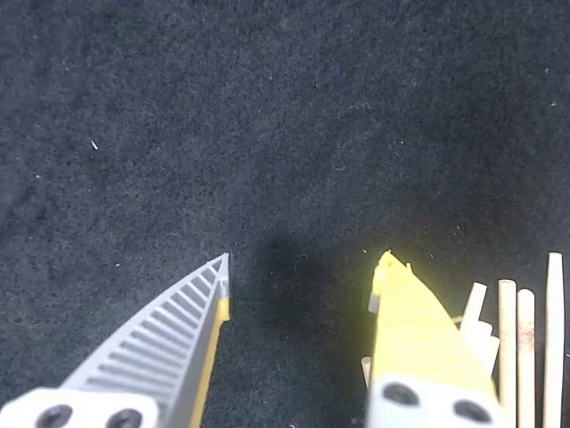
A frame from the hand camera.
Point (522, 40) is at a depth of 144 mm.
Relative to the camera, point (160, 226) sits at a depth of 141 mm.
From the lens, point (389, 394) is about 75 mm away.
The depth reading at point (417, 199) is 146 mm.
